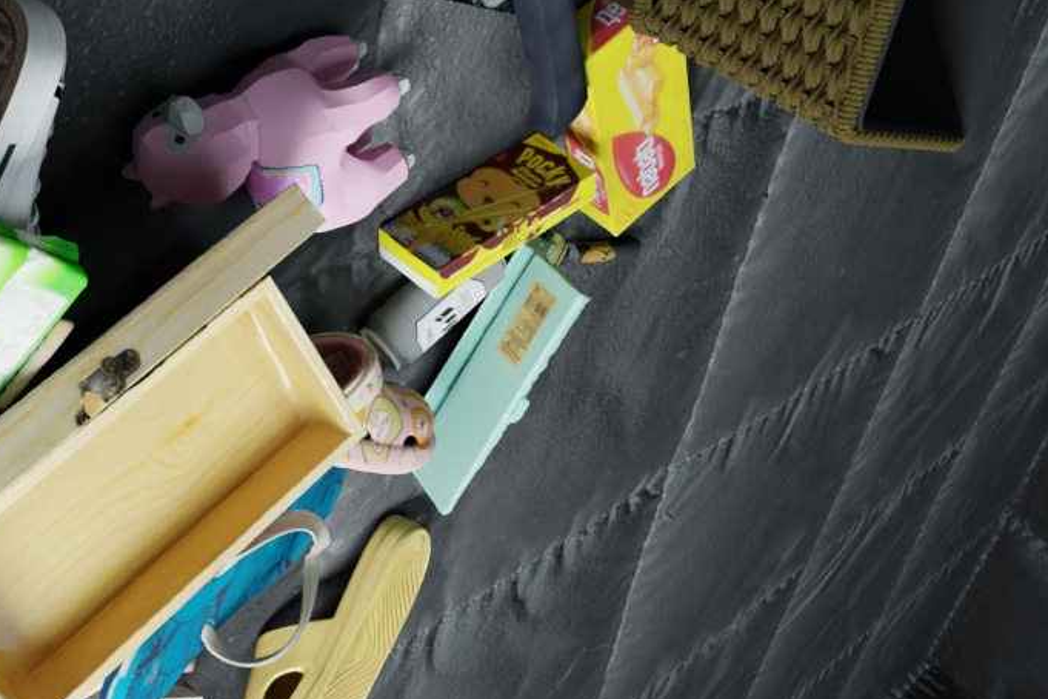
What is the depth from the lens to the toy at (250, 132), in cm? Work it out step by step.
Edge pixels: (148, 191), (409, 81)
Real size across the line of sight: about 15.5 cm
Size in the image = sqrt((409 - 148)^2 + (191 - 81)^2) = 283 px
Focal length: about 1410 px
Distance = focal length * real size / size in the image = 1410 * 15.5 / 283 = 77.2 cm
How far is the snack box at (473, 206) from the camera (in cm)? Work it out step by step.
Edge pixels: (397, 271), (577, 159)
Real size across the line of sight: about 14.4 cm
Size in the image = sqrt((577 - 397)^2 + (271 - 159)^2) = 212 px
Distance = focal length * real size / size in the image = 1410 * 14.4 / 212 = 95.8 cm
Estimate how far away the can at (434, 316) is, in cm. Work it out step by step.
Edge pixels: (386, 366), (505, 260)
Real size across the line of sight: about 11.1 cm
Size in the image = sqrt((505 - 386)^2 + (366 - 260)^2) = 159 px
Distance = focal length * real size / size in the image = 1410 * 11.1 / 159 = 98.4 cm
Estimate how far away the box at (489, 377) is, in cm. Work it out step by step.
Edge pixels: (558, 268), (424, 491)
Real size across the line of sight: about 18.7 cm
Size in the image = sqrt((558 - 424)^2 + (491 - 268)^2) = 260 px
Distance = focal length * real size / size in the image = 1410 * 18.7 / 260 = 101.4 cm
